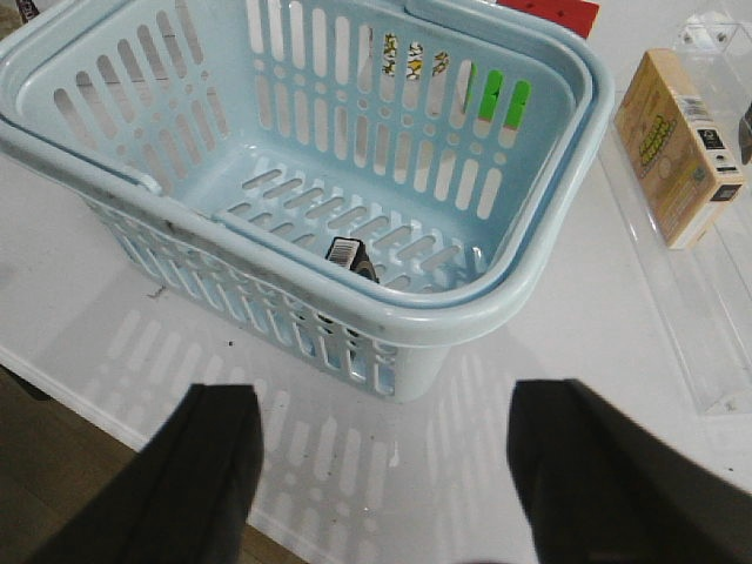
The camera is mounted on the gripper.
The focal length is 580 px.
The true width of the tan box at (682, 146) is 8 centimetres.
